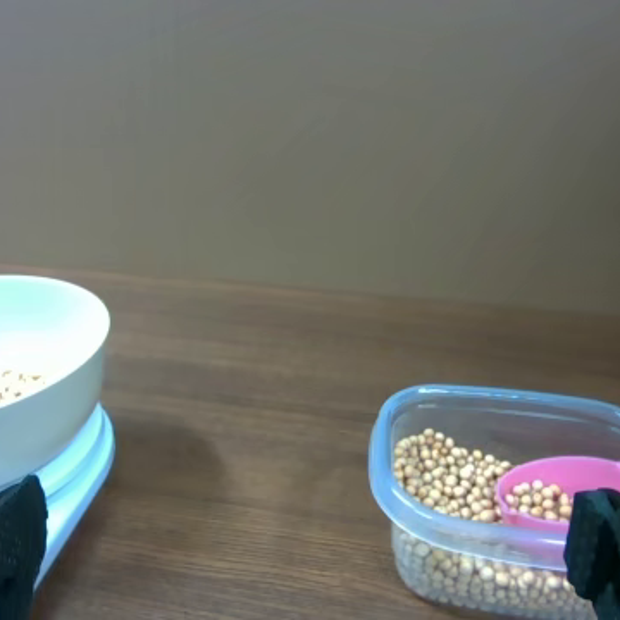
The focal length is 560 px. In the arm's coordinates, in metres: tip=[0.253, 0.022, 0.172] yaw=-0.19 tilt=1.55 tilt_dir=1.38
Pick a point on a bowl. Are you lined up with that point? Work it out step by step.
Bowl: at (21, 324)
Going straight down, the gripper lands: below the picture
Error right in the picture ≈ -0.197 m
Error up in the picture ≈ 0.264 m
Picture right, in the arm's axes = (cos(yaw), sin(yaw)) = (cos(-0.19), sin(-0.19)) = (0.982, -0.189)
Picture up, in the arm's axes = (-sin(yaw), cos(yaw)) = (0.189, 0.982)
Move = error right · picture right + error up · picture up = -0.197 · (0.982, -0.189) + 0.264 · (0.189, 0.982) = (-0.144, 0.296) m
New position = tip + move = (0.253, 0.022) + (-0.144, 0.296) = (0.109, 0.318) m
Length of the move = √((-0.144)² + 0.296²) = 0.329 m
Lined up (within 0.02 m)? 0.329 ≥ 0.02, so no
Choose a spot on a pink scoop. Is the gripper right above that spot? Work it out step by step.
Pink scoop: at (576, 472)
Going straight down, the gripper lands: below the picture
Error right in the picture ≈ 0.150 m
Error up in the picture ≈ 0.171 m
Picture right, in the arm's axes = (cos(yaw), sin(yaw)) = (cos(-0.19), sin(-0.19)) = (0.982, -0.189)
Picture up, in the arm's axes = (-sin(yaw), cos(yaw)) = (0.189, 0.982)
Move = error right · picture right + error up · picture up = 0.150 · (0.982, -0.189) + 0.171 · (0.189, 0.982) = (0.180, 0.140) m
New position = tip + move = (0.253, 0.022) + (0.180, 0.140) = (0.433, 0.162) m
Length of the move = √(0.180² + 0.140²) = 0.228 m
Lined up (within 0.02 m)? 0.228 ≥ 0.02, so no
